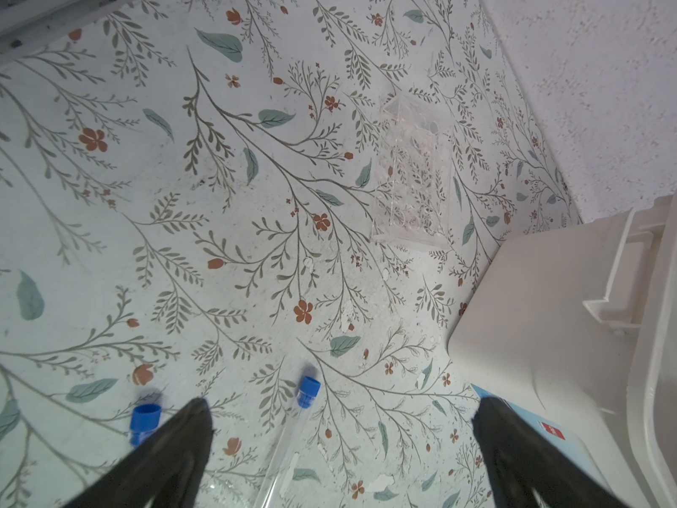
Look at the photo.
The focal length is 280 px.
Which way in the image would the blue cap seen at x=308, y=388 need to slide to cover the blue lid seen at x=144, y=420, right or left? Left.
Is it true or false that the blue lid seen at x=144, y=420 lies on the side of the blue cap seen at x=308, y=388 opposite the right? True.
